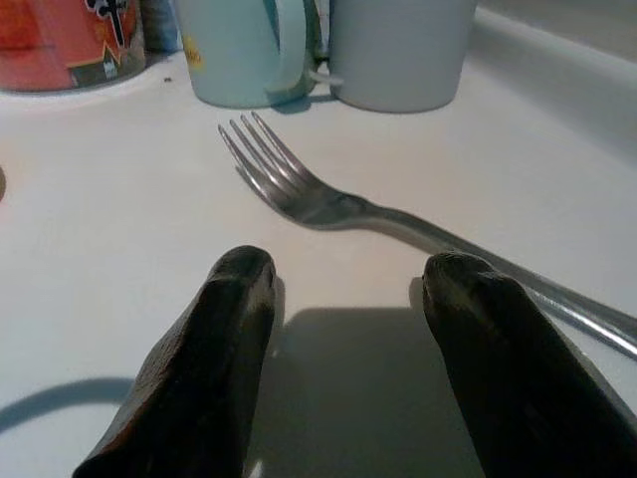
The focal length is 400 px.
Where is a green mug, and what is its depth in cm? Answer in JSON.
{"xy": [251, 50], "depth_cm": 21.2}
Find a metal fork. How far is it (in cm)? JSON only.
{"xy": [275, 173], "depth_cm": 16.9}
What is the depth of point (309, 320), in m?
0.113
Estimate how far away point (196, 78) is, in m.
0.241
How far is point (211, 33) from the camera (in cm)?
21.2
